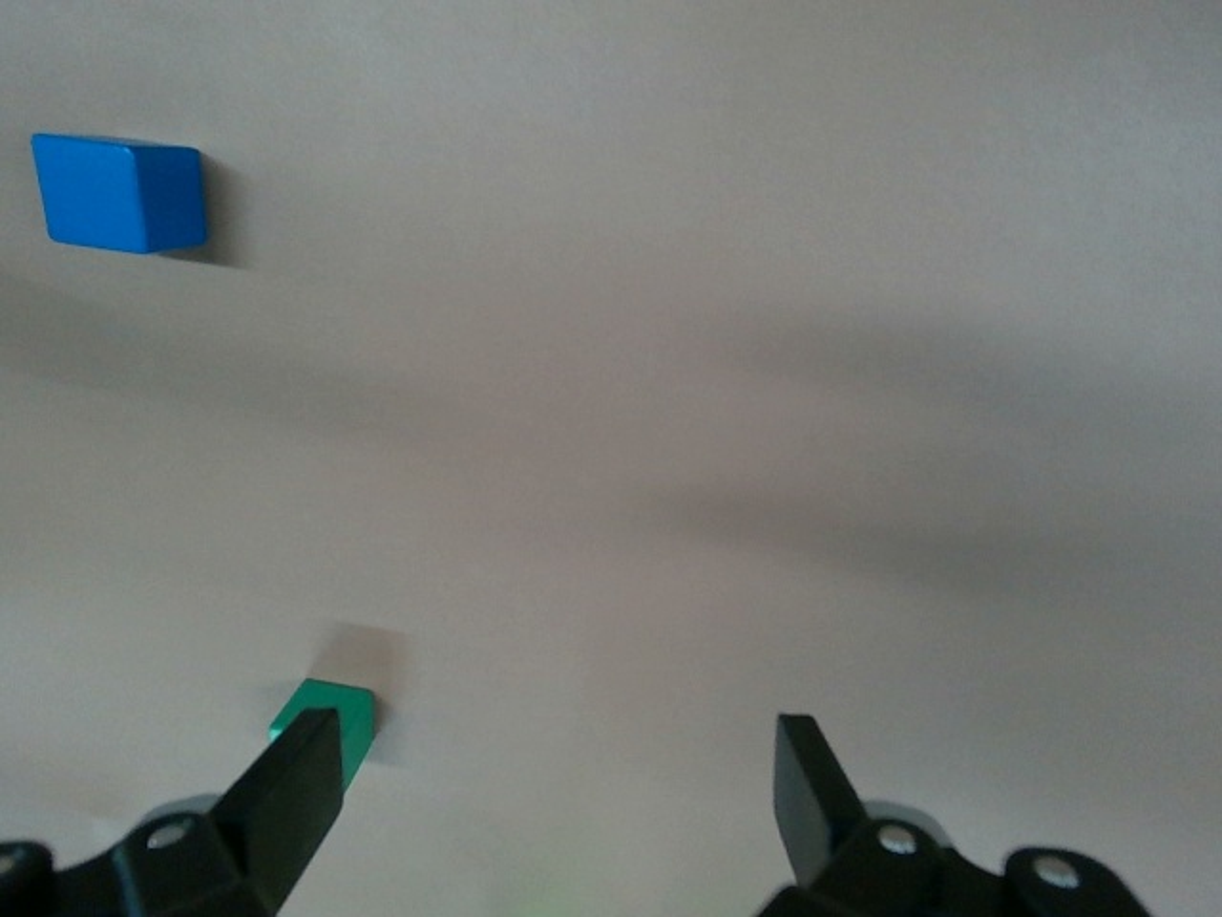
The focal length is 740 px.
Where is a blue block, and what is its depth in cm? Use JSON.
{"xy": [125, 195], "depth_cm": 34.6}
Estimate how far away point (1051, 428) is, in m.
0.401
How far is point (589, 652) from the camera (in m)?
0.485
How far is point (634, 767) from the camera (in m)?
0.520
